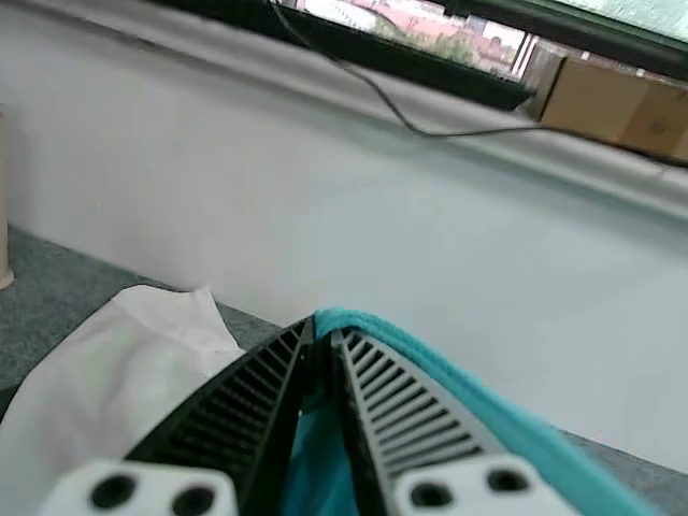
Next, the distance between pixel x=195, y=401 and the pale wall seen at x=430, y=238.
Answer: That's roughly 13.8 inches.
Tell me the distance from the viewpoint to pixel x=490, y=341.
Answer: Around 18.1 inches.
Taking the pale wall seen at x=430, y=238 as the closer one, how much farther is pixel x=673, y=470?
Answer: That's about 3.3 inches.
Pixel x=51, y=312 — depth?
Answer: Depth: 16.6 inches.
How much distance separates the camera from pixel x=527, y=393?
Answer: Depth: 18.9 inches.
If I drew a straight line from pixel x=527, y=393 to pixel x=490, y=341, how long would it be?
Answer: My estimate is 2.8 inches.
